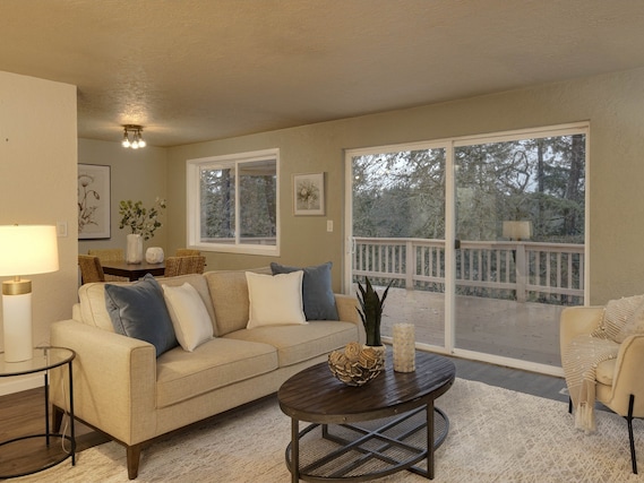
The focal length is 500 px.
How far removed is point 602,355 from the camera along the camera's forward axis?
288 cm

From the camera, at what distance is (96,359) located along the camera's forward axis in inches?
102

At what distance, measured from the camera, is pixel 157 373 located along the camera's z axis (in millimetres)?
2608

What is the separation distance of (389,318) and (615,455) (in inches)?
107

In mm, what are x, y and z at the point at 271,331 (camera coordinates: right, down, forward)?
(-361, 640, 3560)

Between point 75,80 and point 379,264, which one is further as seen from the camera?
point 379,264

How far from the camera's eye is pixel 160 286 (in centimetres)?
319

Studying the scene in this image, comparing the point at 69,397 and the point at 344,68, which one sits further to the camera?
the point at 344,68

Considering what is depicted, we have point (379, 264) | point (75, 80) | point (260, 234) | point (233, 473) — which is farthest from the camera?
point (260, 234)

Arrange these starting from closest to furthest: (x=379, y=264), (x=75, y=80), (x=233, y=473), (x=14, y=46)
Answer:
(x=233, y=473) → (x=14, y=46) → (x=75, y=80) → (x=379, y=264)

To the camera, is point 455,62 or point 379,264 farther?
point 379,264

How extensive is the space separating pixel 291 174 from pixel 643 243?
353 cm

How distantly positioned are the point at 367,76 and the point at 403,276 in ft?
6.99

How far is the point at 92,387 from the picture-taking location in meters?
2.64

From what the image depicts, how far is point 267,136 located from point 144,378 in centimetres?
413

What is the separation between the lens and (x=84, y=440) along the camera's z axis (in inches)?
112

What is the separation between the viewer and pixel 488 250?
4.52m

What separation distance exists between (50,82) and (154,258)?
209 cm

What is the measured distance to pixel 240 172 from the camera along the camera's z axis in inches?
263

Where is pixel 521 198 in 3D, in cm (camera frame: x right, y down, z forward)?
(168, -36, 432)

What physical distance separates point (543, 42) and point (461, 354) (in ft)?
9.08

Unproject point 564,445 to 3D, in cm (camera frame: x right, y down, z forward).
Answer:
(134, 113, 283)

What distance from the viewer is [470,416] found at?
3221 mm
